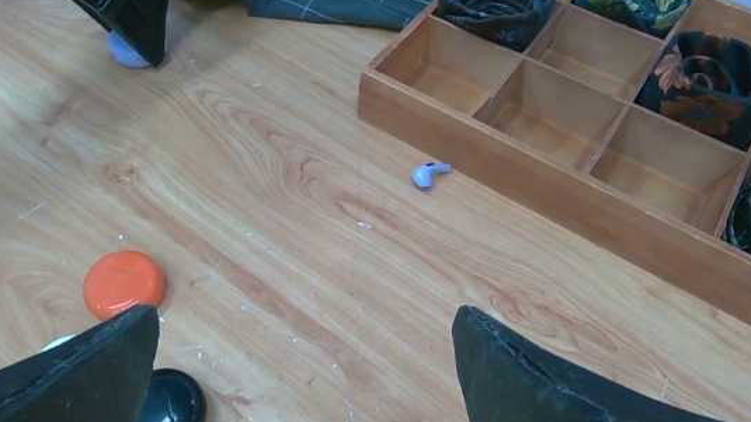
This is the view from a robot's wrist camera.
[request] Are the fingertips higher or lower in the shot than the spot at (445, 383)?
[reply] The fingertips are higher in the shot.
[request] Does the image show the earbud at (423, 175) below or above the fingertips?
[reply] In the image, the earbud at (423, 175) is above the fingertips.
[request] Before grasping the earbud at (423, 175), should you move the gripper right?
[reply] Yes
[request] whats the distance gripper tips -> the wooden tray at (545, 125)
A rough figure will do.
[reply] Estimated at 36cm.
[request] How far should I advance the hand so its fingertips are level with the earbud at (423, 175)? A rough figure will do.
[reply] The earbud at (423, 175): 22cm.
